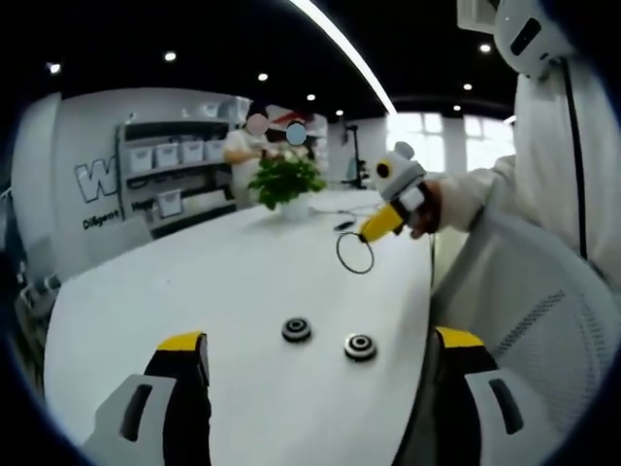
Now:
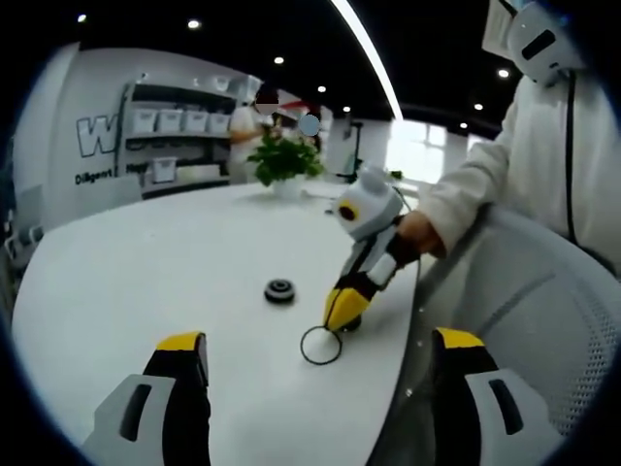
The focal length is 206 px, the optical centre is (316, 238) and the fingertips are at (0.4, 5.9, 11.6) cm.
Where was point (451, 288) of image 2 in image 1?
[466, 302]
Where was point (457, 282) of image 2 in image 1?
[472, 296]
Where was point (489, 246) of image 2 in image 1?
[500, 255]
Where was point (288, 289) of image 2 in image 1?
[304, 328]
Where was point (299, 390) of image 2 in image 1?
[318, 421]
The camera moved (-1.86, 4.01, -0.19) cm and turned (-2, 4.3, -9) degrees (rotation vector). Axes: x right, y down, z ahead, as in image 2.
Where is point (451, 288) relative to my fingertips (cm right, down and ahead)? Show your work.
In image 1: (466, 302)
Lens distortion: too large to triangulate
Estimated depth ≈ 26.9 cm
Right of the camera ≈ 21.6 cm
Down from the camera ≈ 8.1 cm
From the fingertips = (right, down, depth) − fingertips = (21.6, 8.1, 26.9) − (0.4, 5.9, 11.6) = (21.2, 2.2, 15.3) cm
Between the fingers? no
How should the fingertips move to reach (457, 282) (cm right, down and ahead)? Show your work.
In image 1: (472, 296)
Lens distortion: too large to triangulate
Estimated depth ≈ 26.3 cm
Right of the camera ≈ 22.2 cm
Down from the camera ≈ 6.9 cm
From the fingertips = (right, down, depth) − fingertips = (22.2, 6.9, 26.3) − (0.4, 5.9, 11.6) = (21.8, 1.0, 14.7) cm
Between the fingers? no
